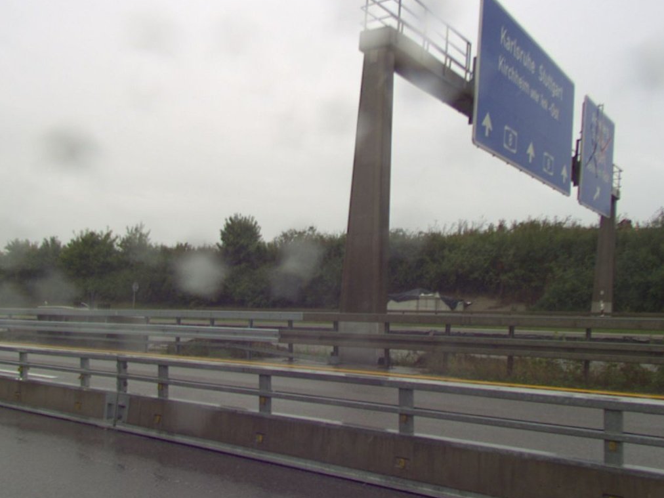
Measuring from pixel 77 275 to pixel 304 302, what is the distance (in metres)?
28.8

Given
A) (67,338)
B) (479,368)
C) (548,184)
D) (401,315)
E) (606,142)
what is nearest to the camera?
(479,368)

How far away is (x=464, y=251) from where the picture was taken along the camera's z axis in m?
43.0

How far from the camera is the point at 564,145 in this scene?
25631 millimetres

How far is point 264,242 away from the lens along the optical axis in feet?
168

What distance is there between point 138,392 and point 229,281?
135 feet

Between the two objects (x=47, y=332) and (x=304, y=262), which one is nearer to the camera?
(x=47, y=332)

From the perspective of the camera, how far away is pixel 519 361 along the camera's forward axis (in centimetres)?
1247

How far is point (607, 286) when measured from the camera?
34520 mm

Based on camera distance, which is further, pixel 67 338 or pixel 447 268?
pixel 447 268

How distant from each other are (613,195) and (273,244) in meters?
26.3

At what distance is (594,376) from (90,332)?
14182mm

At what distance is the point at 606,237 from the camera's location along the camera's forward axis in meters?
34.8

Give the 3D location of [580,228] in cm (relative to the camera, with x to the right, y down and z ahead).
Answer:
(1527, -118, 4270)

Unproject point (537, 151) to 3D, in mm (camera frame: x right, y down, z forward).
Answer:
(6771, -3135, 23028)

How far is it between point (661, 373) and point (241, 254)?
4241 cm

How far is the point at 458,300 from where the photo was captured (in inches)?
1543

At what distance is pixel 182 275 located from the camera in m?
53.8

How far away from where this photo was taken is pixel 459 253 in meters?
42.3

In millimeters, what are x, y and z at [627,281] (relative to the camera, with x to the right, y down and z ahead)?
(14903, 1666, 35060)

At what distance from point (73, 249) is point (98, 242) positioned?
253 cm

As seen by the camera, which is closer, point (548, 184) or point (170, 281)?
point (548, 184)

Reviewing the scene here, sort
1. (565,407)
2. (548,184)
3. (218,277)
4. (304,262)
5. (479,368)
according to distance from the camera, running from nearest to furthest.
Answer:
(565,407), (479,368), (548,184), (304,262), (218,277)
